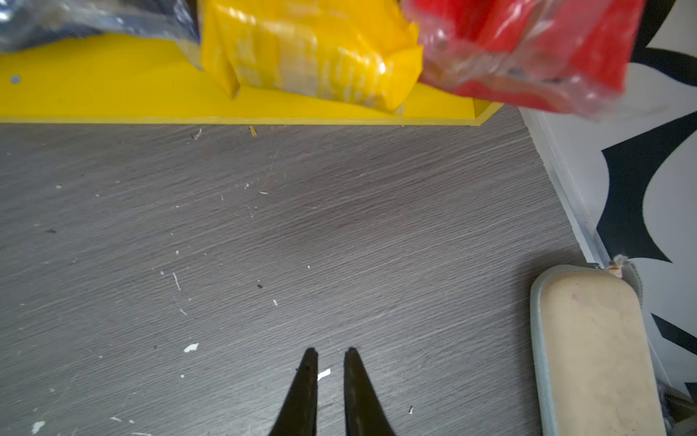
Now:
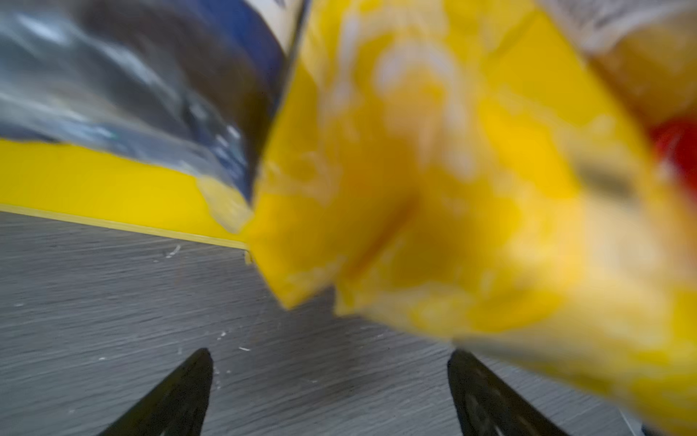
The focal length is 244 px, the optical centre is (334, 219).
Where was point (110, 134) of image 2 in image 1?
[122, 21]
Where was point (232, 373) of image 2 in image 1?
[258, 208]
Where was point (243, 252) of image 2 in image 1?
[248, 126]
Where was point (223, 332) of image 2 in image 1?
[247, 184]
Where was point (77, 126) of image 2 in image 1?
[106, 19]
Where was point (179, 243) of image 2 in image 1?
[200, 127]
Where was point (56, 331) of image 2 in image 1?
[144, 194]
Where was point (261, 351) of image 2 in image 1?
[275, 193]
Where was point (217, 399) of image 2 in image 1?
[252, 222]
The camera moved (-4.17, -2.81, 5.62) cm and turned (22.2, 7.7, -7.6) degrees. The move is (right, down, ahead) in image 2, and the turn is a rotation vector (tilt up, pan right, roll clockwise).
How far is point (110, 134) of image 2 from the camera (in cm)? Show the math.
Match in image 1: (122, 21)
Lens distortion: small, but non-square pixels can throw off triangulation
Depth by eye ≈ 4.9 cm
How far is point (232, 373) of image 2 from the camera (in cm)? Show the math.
Match in image 1: (258, 208)
Lens distortion: small, but non-square pixels can throw off triangulation
Depth by eye ≈ 16.0 cm
